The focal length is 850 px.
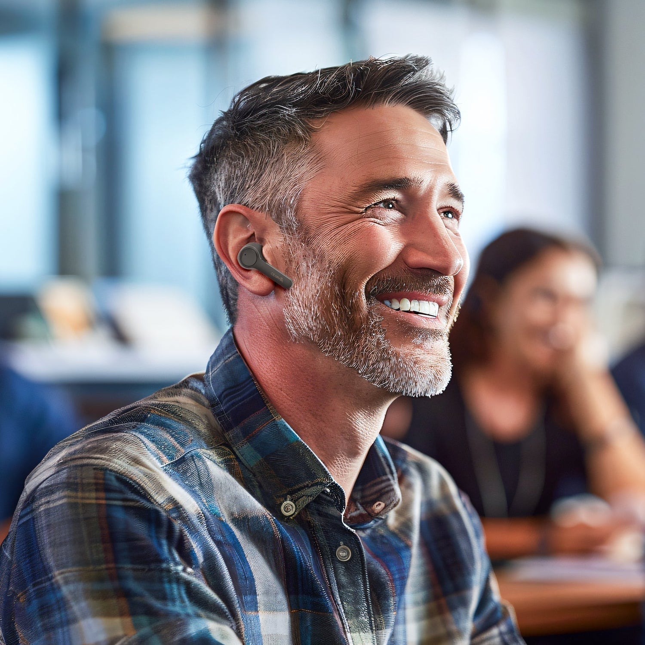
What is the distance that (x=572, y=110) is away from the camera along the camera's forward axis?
5.38 metres

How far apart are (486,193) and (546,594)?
12.6 ft

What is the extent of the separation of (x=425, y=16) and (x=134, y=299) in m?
2.63

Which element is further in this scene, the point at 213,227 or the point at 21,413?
the point at 21,413

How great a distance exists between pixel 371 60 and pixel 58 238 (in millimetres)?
4420

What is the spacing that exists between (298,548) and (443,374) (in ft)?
0.64

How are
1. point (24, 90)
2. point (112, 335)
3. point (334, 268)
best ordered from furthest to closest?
point (24, 90) > point (112, 335) > point (334, 268)

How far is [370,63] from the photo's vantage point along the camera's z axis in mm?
757

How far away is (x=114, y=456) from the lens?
65cm

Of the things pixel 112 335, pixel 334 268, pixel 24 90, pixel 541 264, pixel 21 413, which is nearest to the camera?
pixel 334 268

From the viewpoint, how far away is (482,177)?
519cm

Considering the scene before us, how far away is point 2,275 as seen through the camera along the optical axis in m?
4.75

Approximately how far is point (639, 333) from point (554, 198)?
174cm

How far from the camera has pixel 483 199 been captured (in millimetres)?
5215

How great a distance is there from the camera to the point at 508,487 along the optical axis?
235cm

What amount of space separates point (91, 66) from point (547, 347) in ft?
11.9

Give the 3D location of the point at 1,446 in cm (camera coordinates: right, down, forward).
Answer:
(-68, 26, 181)

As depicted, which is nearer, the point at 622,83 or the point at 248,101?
the point at 248,101

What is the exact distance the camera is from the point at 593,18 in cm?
539

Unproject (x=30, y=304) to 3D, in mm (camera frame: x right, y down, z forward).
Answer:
(-1401, -88, 4098)

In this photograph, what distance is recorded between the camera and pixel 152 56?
5137 millimetres

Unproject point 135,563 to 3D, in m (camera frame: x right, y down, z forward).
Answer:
(-0.13, 0.17, 0.60)

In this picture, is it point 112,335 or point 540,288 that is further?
point 112,335
